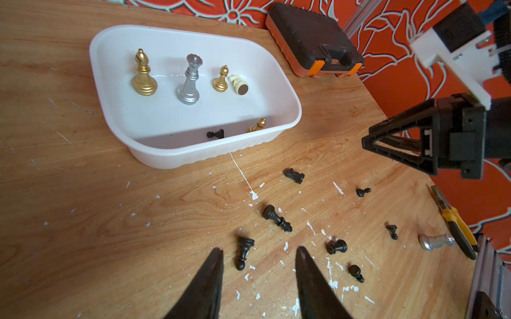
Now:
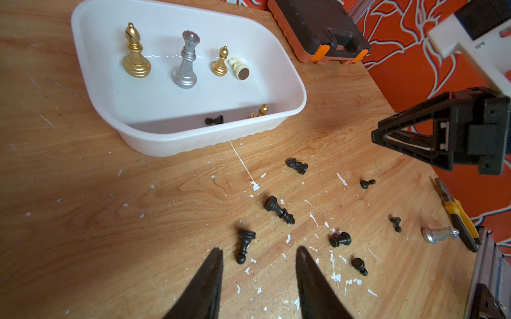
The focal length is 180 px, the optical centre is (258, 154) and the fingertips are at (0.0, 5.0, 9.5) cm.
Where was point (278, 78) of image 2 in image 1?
[275, 93]
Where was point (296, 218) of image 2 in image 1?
[293, 226]
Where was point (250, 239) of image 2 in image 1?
[249, 247]
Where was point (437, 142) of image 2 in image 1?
[422, 148]
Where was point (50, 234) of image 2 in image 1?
[65, 241]
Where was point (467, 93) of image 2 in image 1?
[449, 102]
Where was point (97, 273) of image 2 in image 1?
[107, 279]
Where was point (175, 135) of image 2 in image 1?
[179, 149]
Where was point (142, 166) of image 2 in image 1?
[148, 178]
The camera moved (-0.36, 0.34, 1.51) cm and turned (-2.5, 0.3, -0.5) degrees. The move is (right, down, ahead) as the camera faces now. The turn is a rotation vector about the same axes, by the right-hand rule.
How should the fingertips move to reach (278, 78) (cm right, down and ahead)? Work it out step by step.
In image 1: (275, 93)
Lens distortion: small
With the camera's turn undone = (275, 93) rotated by (2.5, -0.3, 0.5) degrees = (275, 84)
Parallax in y = 84 - 78 = 6 px, too small to triangulate
Depth by eye ≈ 29.6 cm
Right of the camera ≈ 3.3 cm
Down from the camera ≈ -11.7 cm
Offset = (right, down, depth) - fingertips = (3.3, -11.7, 29.6) - (0.0, 5.0, 9.5) = (3.3, -16.7, 20.1) cm
Would closing now pinch that exact spot? no
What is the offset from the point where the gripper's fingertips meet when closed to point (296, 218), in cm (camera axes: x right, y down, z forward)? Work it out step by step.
In image 1: (293, 226)
Lens distortion: small
With the camera's turn undone = (293, 226) rotated by (2.5, -0.3, 0.5) degrees = (291, 217)
Parallax in x = 291 - 296 = -5 px, too small to triangulate
Depth by eye ≈ 24.7 cm
Right of the camera ≈ 5.2 cm
Down from the camera ≈ 8.4 cm
Offset = (right, down, depth) - fingertips = (5.2, 8.4, 24.7) - (0.0, 5.0, 9.5) = (5.2, 3.4, 15.2) cm
Would closing now pinch that exact spot? no
